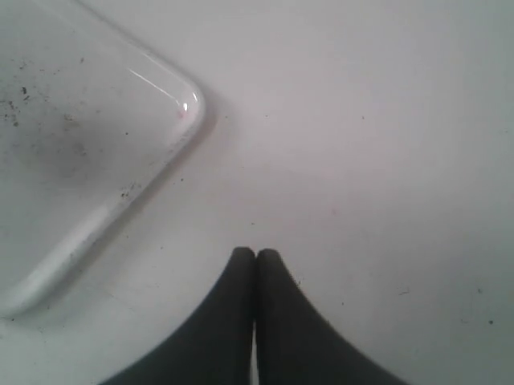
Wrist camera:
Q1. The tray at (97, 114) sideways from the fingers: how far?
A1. I'd say 0.107m left.

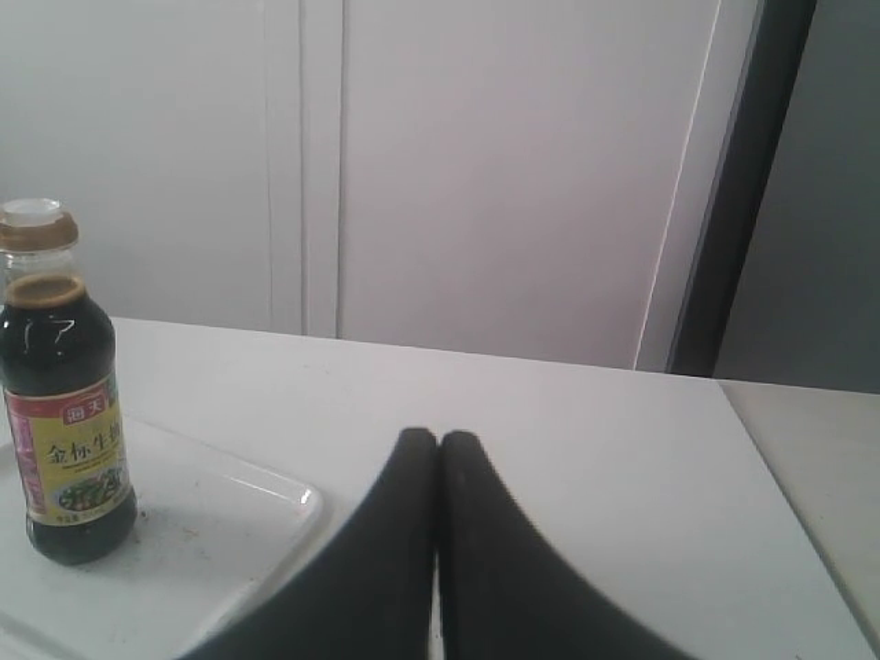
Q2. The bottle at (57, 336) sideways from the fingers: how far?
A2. I'd say 0.214m left.

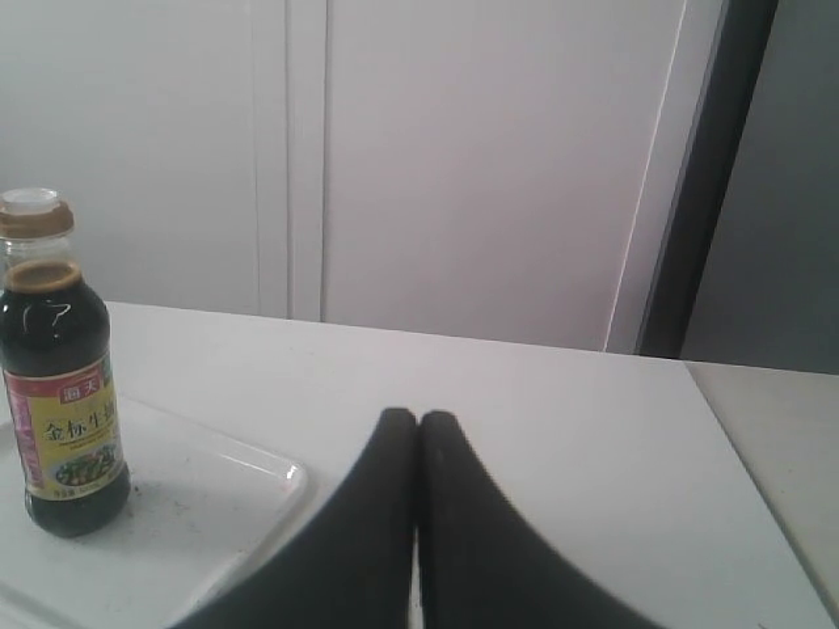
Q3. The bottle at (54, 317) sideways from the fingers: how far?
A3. I'd say 0.214m left.

